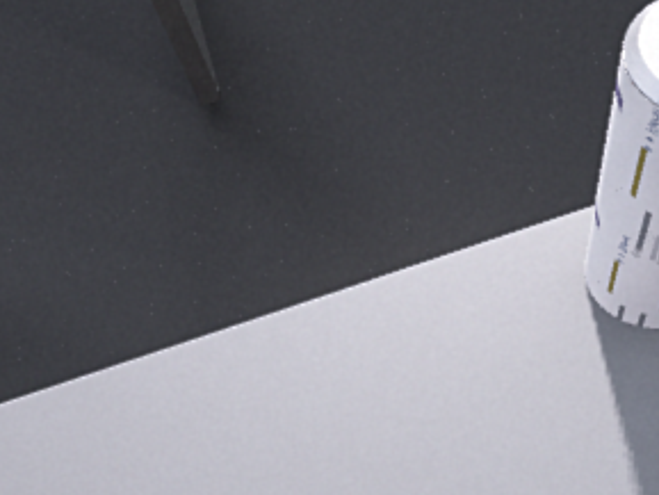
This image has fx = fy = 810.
What's the depth to the spot at pixel column 552, row 103?
1.4 m
depth from camera for the spot at pixel column 274, row 39
1.6 m
How much distance lies between the spot at pixel column 612, row 345 and the spot at pixel column 274, row 39, point to point?
1.4 m
Looking at this photo, what's the depth of the spot at pixel column 188, row 99?
1.6 m
I want to know how far the spot at pixel column 552, row 103 is from the spot at pixel column 188, row 99.
0.7 m
Measure how much further back the spot at pixel column 400, row 249 is relative to the spot at pixel column 612, row 345.
1.0 m
Distance of the spot at pixel column 470, row 254 from the lens?
0.4 m
